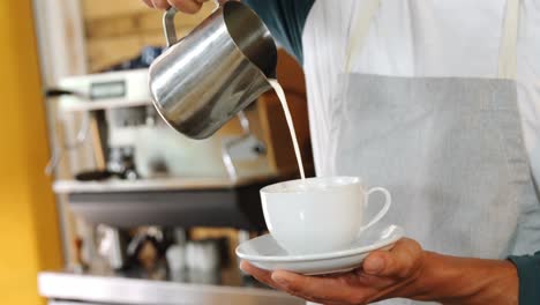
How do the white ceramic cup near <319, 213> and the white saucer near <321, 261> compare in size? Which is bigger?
The white saucer.
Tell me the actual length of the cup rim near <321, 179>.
99 mm.
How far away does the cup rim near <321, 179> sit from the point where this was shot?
1097 mm.
